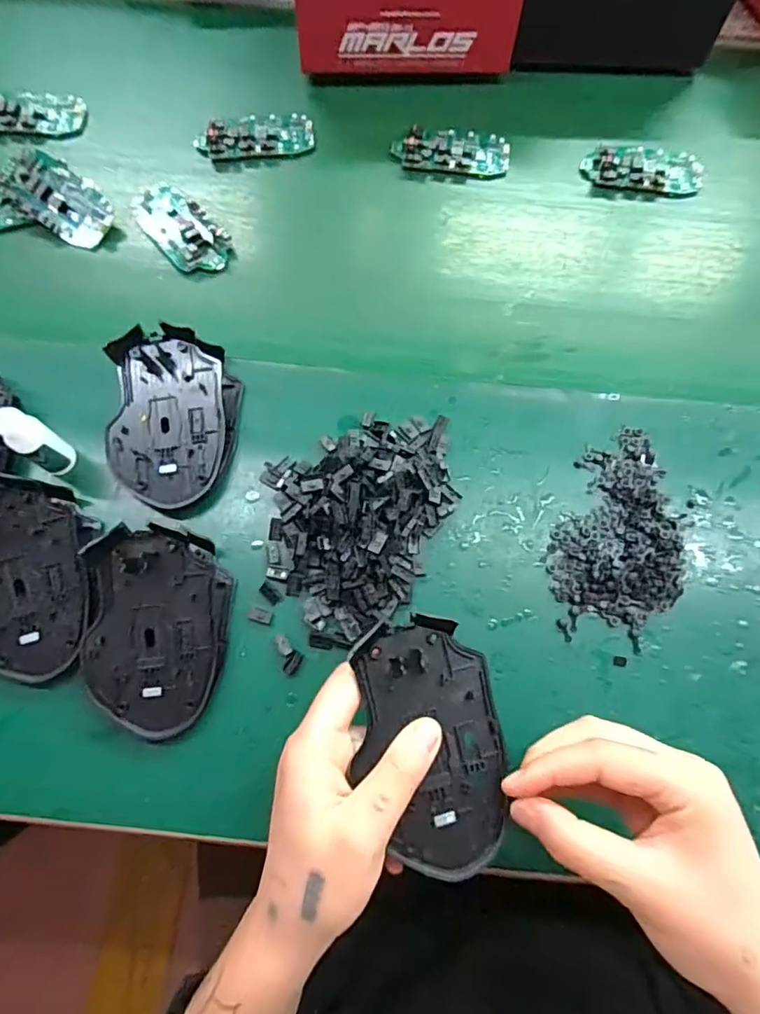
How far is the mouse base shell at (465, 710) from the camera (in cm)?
26.6
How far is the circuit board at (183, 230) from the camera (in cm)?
43.4
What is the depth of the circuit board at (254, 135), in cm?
46.6
